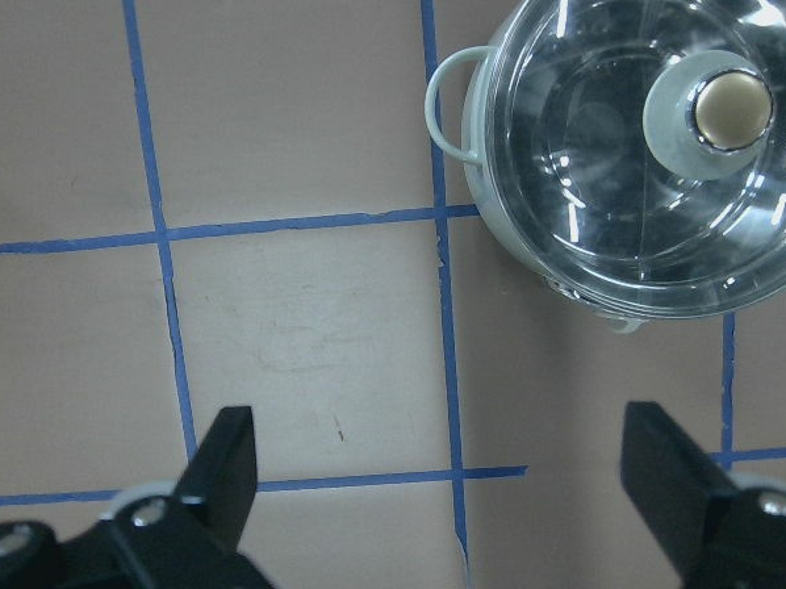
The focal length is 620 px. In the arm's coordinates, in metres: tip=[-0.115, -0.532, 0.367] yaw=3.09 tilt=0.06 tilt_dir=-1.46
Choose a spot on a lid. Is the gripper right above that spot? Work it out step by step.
Lid: at (705, 193)
Spot straight below the gripper: (421, 255)
Gap right in the picture ≈ 0.208 m
Gap up in the picture ≈ 0.050 m
Picture right, in the arm's axes = (cos(yaw), sin(yaw)) = (cos(3.09), sin(3.09)) = (-0.999, 0.052)
Picture up, in the arm's axes = (-sin(yaw), cos(yaw)) = (-0.052, -0.999)
Move = gap right * picture right + gap up * picture up = 0.208 * (-0.999, 0.052) + 0.050 * (-0.052, -0.999) = (-0.210, -0.039) m
New position = tip + move = (-0.115, -0.532) + (-0.210, -0.039) = (-0.325, -0.571) m
Length of the move = sqrt((-0.210)^2 + (-0.039)^2) = 0.214 m
Lined up (within 0.02 m)? 0.214 >= 0.02, so no
